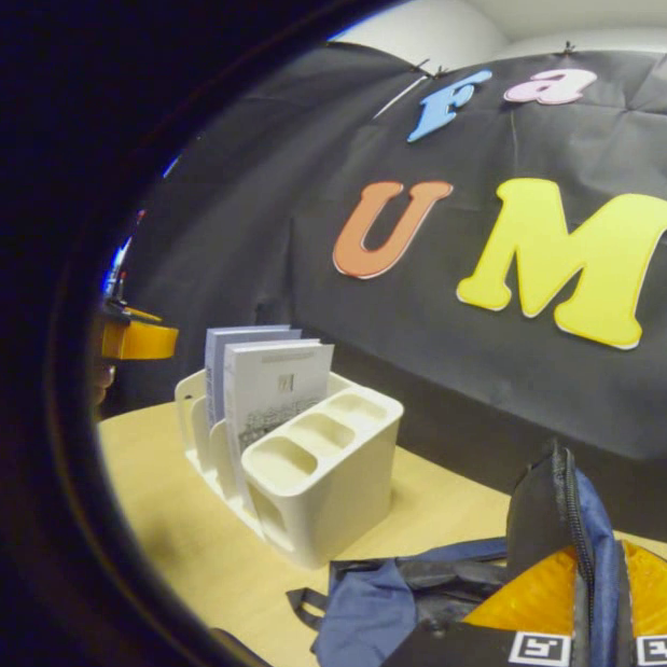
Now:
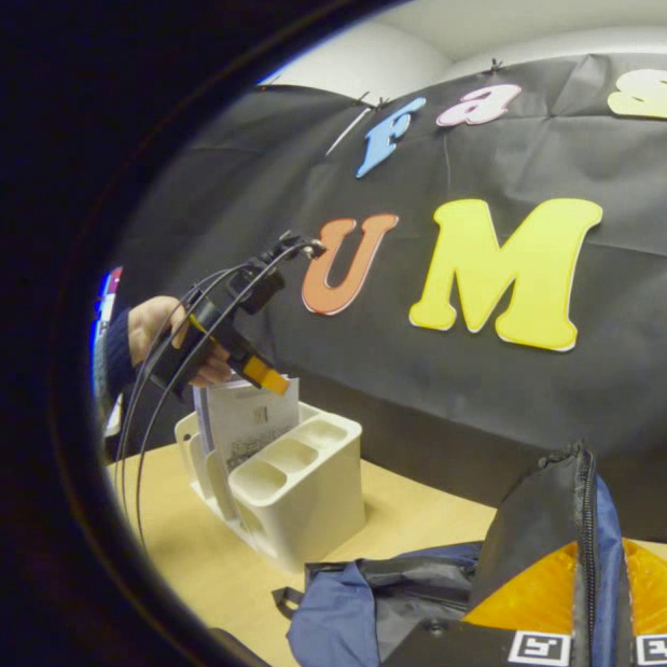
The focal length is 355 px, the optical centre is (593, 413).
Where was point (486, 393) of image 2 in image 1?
[536, 383]
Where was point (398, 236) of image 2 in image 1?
[451, 206]
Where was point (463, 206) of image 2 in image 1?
[531, 185]
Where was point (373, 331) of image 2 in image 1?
[412, 302]
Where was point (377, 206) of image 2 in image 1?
[429, 173]
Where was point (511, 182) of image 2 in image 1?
[585, 169]
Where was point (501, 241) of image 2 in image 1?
[571, 228]
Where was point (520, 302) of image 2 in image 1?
[585, 293]
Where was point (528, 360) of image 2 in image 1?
[585, 353]
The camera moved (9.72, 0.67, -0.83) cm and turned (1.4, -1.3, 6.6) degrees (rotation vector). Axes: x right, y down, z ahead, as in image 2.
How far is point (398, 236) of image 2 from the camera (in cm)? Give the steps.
In image 1: (451, 206)
Lens distortion: too large to triangulate
Estimated depth ≈ 60.0 cm
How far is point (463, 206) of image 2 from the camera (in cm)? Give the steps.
In image 1: (531, 185)
Lens distortion: too large to triangulate
Estimated depth ≈ 56.3 cm
